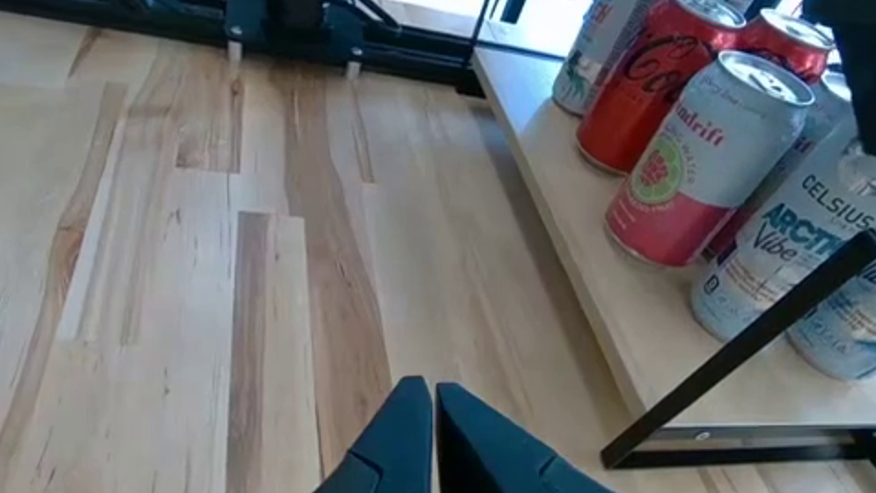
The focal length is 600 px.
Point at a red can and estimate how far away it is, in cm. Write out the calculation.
Location: (783, 37)
Edges: (750, 23), (825, 62)
Size in the image = √((825 - 750)² + (62 - 23)²) = 85 px
Actual size ≈ 5.6 cm
Distance from the camera = focal length · actual size / size in the image = 600 · 5.6 / 85 = 39.5 cm
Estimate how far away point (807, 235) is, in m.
0.285
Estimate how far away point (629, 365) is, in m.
0.325
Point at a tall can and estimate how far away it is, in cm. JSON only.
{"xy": [851, 191], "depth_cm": 26.6}
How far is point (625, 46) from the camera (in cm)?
44.6
